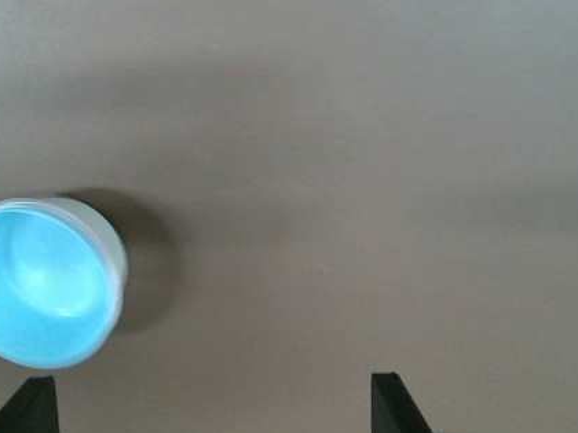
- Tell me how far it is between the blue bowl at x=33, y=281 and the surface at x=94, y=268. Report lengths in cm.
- I'd say 5 centimeters.
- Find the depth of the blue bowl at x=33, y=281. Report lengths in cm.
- About 39 centimeters.
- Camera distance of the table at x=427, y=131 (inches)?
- It's roughly 14 inches from the lens.
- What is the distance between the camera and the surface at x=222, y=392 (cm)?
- That's 44 centimeters.
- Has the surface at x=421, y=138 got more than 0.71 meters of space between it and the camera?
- No.
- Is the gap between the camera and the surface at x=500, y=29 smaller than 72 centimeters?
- Yes.
